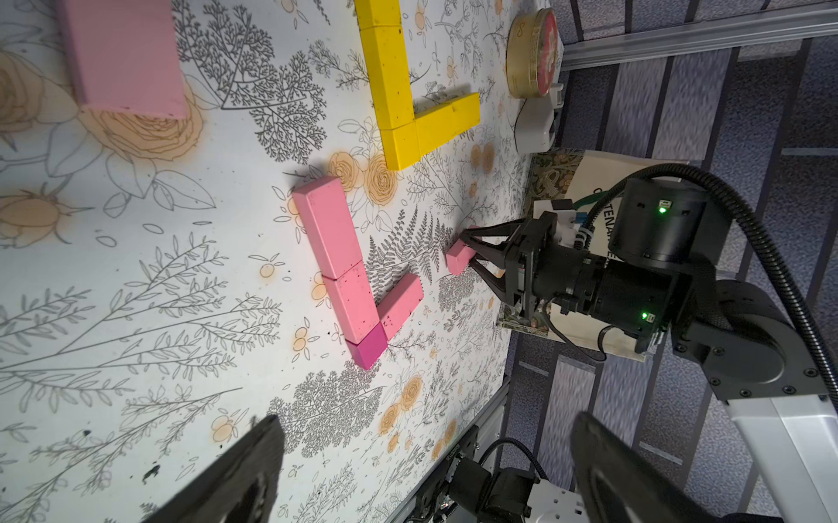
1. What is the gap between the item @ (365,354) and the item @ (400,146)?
about 125 mm
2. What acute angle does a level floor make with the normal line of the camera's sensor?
about 34°
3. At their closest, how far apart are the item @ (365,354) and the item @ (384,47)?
about 150 mm
